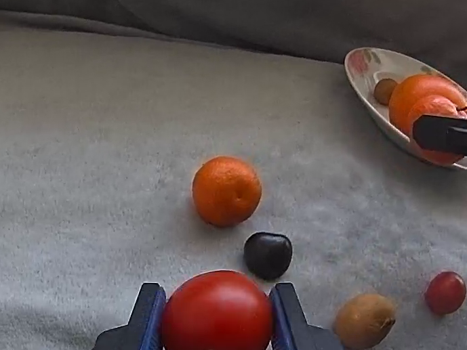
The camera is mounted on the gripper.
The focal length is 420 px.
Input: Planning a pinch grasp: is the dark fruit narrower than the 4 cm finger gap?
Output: Yes.
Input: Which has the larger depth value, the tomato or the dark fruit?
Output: The dark fruit is the more distant one.
